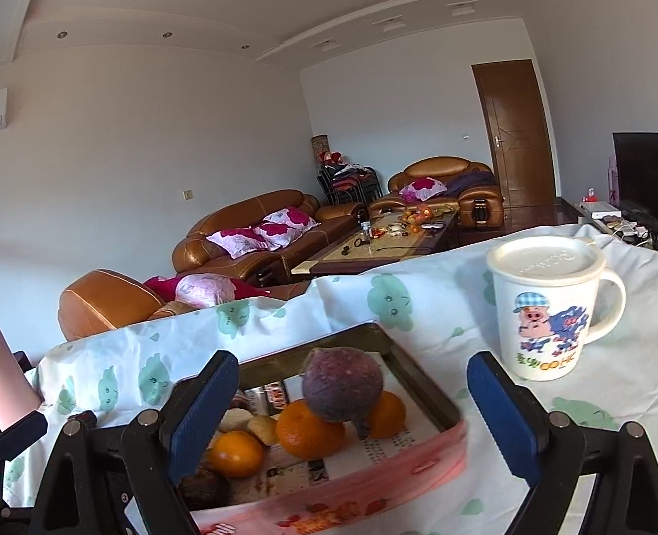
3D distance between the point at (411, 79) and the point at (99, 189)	13.1 feet.
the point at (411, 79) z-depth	11.8 feet.
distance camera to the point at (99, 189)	6.3 feet.
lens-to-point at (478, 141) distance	11.6 feet.
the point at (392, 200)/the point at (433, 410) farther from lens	The point at (392, 200).
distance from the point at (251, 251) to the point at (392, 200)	6.1 feet.
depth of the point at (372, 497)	0.4 feet.
